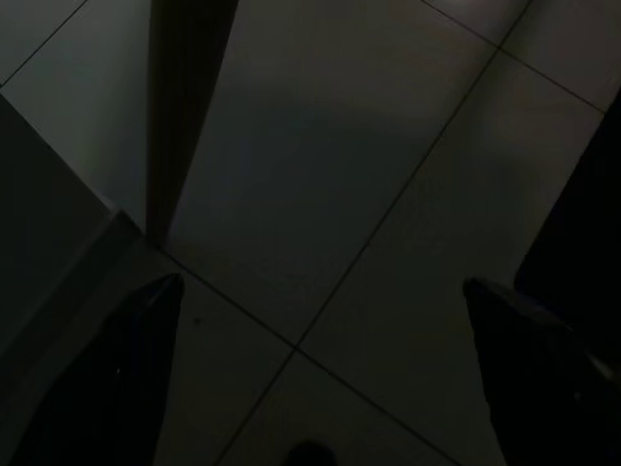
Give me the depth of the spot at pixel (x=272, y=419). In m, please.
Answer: 0.621 metres
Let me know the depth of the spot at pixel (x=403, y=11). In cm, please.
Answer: 80.8 centimetres
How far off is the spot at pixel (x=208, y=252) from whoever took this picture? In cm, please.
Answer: 65.9 centimetres
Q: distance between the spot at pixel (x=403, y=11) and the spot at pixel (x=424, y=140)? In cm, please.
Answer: 23.0 centimetres
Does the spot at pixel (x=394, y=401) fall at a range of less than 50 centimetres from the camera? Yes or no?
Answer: No
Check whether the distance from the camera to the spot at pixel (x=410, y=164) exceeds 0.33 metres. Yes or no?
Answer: Yes
